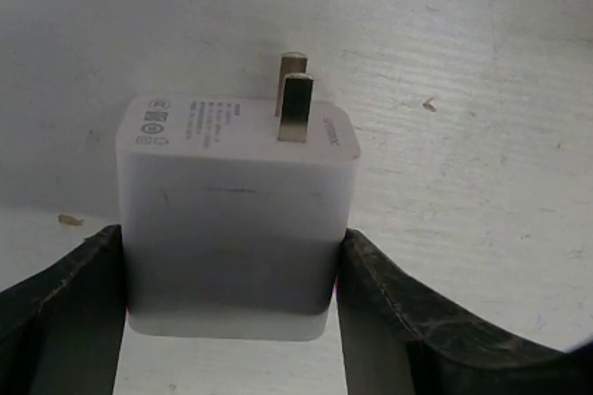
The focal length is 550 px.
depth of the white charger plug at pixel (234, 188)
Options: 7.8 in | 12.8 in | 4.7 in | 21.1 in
4.7 in
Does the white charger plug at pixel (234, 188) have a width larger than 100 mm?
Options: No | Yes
No
